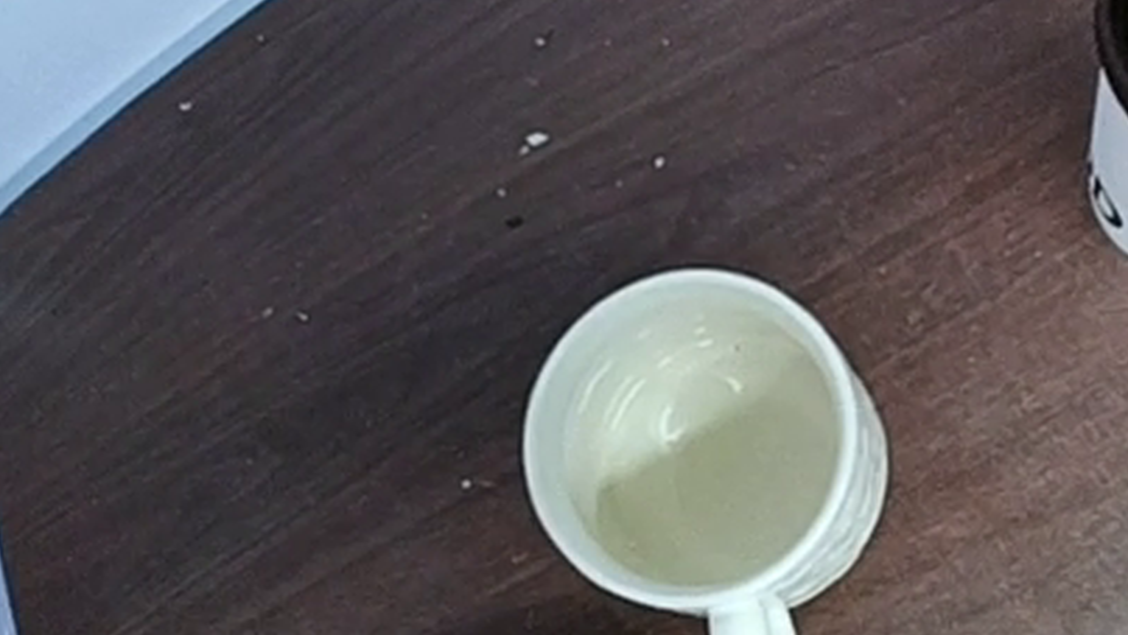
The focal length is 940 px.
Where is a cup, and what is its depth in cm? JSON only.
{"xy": [703, 446], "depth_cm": 31.7}
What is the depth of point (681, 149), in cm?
36.5
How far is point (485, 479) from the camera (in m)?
0.346
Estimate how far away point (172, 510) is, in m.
0.385
